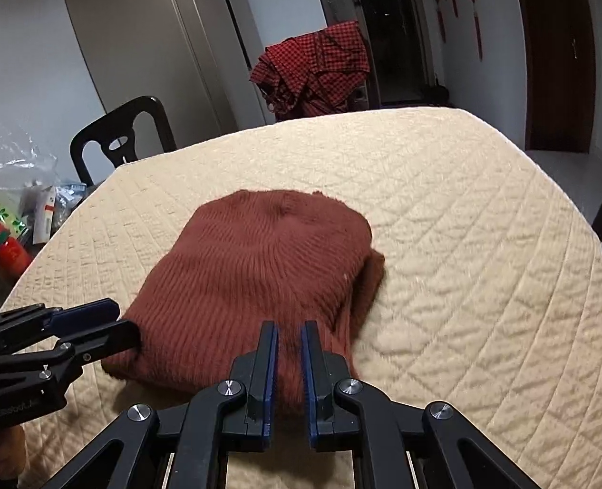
1. Find out if the spot at pixel 294,237 is farther than 35 cm from the camera
Return a boolean.
false
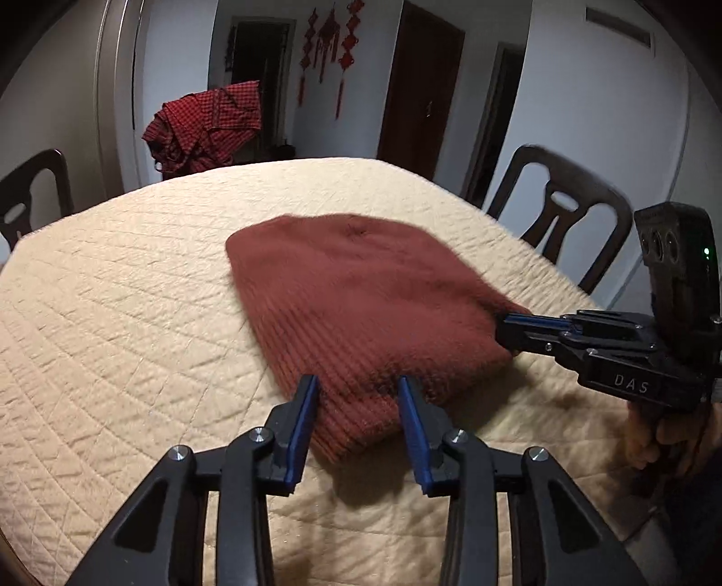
2. Find out if the spot at pixel 254,367 is farther than 20 cm from the camera
Return a boolean.
false
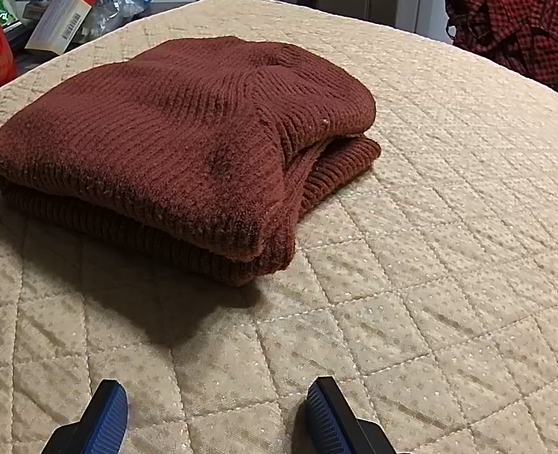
3. Find out if the spot at pixel 449,73 is farther than 20 cm from the camera
Return a boolean.
true
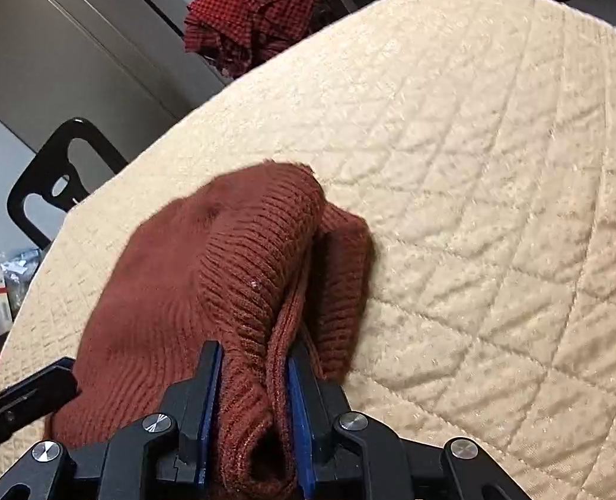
4. Find out if the spot at pixel 109,109 is farther than 41 cm from the camera
Return a boolean.
true
